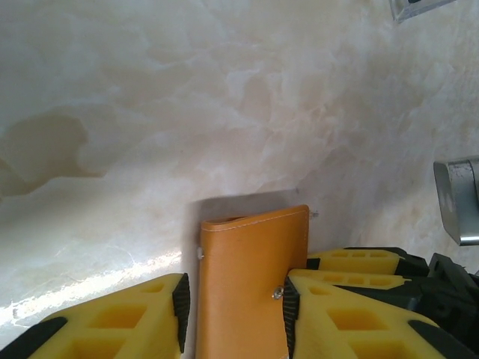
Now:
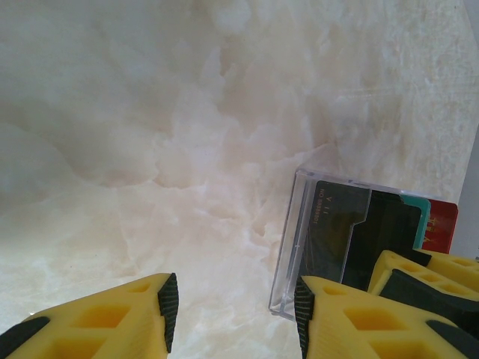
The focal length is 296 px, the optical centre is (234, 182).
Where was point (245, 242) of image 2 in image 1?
out of view
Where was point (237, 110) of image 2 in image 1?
out of view
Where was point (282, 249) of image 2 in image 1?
out of view
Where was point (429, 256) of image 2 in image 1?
moved
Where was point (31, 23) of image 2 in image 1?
out of view
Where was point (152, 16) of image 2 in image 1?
out of view
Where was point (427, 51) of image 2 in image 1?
out of view
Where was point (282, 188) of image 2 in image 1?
out of view
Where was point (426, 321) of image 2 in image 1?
on the gripper
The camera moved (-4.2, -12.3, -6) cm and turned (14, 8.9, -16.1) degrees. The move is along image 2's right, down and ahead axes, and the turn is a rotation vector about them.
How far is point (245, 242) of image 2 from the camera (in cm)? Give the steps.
Match in image 1: out of view, so can't triangulate
Depth ≈ 18.3 cm
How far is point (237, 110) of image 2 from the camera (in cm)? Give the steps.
Match in image 1: out of view, so can't triangulate
Depth ≈ 16.1 cm
